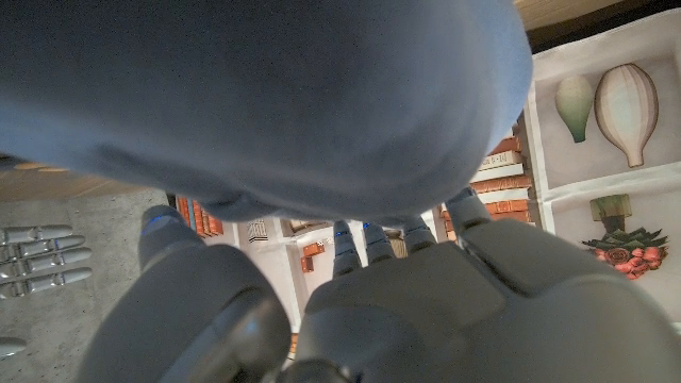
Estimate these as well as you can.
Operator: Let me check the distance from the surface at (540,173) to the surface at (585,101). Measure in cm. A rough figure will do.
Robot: My estimate is 10 centimetres.
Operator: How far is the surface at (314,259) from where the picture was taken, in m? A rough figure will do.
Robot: I'd say 0.54 metres.
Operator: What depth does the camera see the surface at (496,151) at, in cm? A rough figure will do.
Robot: Maybe 38 centimetres.
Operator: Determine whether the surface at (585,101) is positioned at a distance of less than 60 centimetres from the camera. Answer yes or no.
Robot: Yes.
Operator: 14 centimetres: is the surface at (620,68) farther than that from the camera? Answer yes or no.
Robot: Yes.
